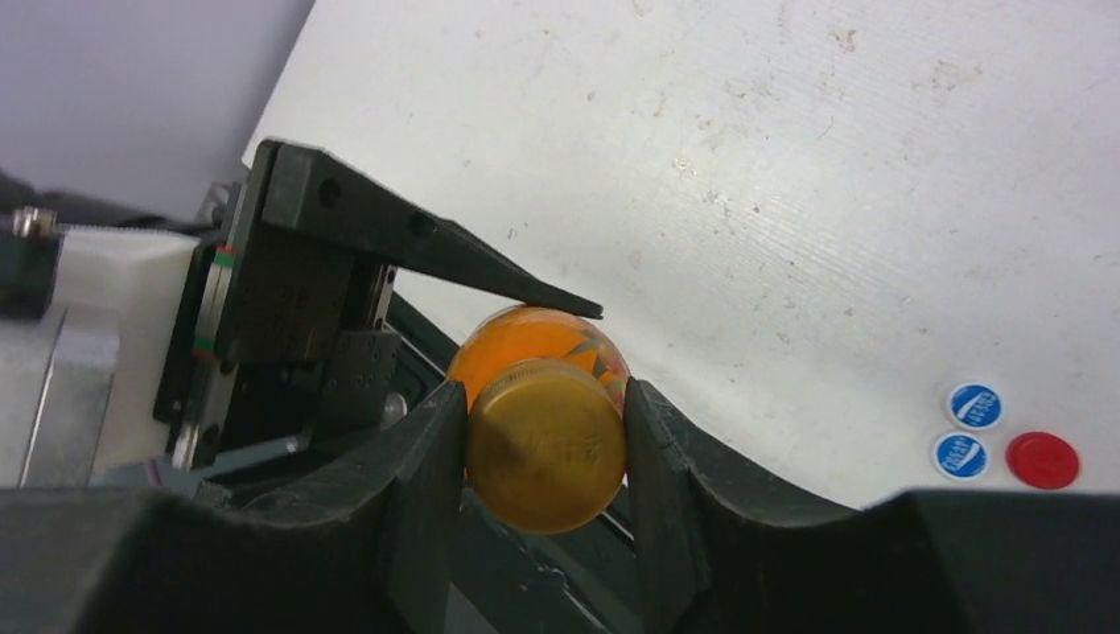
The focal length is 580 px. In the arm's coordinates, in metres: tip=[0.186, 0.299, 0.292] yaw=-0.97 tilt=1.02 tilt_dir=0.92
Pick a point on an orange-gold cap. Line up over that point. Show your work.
Orange-gold cap: at (544, 462)
Spot straight below the gripper: (544, 386)
Offset right in the picture ≈ 0.009 m
Offset up in the picture ≈ -0.016 m
Picture right, in the arm's axes = (cos(yaw), sin(yaw)) = (cos(-0.97), sin(-0.97)) = (0.565, -0.825)
Picture up, in the arm's axes = (-sin(yaw), cos(yaw)) = (0.825, 0.565)
Move = offset right * picture right + offset up * picture up = 0.009 * (0.565, -0.825) + (-0.016) * (0.825, 0.565) = (-0.008, -0.016) m
Goal = tip + move = (0.186, 0.299) + (-0.008, -0.016) = (0.178, 0.283) m
Distance to move = sqrt((-0.008)^2 + (-0.016)^2) = 0.018 m
Lined up to begin with (within 0.02 m)? 0.018 < 0.02, so yes
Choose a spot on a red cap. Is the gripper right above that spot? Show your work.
Red cap: at (1041, 460)
Spot straight below the gripper: (544, 386)
Offset right in the picture ≈ 0.170 m
Offset up in the picture ≈ -0.051 m
Picture right, in the arm's axes = (cos(yaw), sin(yaw)) = (cos(-0.97), sin(-0.97)) = (0.565, -0.825)
Picture up, in the arm's axes = (-sin(yaw), cos(yaw)) = (0.825, 0.565)
Move = offset right * picture right + offset up * picture up = 0.170 * (0.565, -0.825) + (-0.051) * (0.825, 0.565) = (0.054, -0.169) m
Goal = tip + move = (0.186, 0.299) + (0.054, -0.169) = (0.240, 0.130) m
Distance to move = sqrt(0.054^2 + (-0.169)^2) = 0.177 m
Lined up (within 0.02 m)? 0.177 >= 0.02, so no
